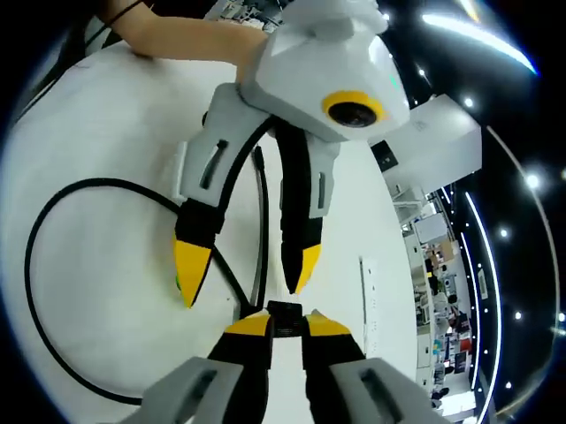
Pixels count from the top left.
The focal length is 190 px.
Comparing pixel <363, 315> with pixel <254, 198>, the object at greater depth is pixel <363, 315>.
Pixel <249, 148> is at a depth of 9.3 centimetres.
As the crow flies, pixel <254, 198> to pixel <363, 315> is 25.6 centimetres.
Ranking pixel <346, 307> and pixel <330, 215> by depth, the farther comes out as pixel <330, 215>.
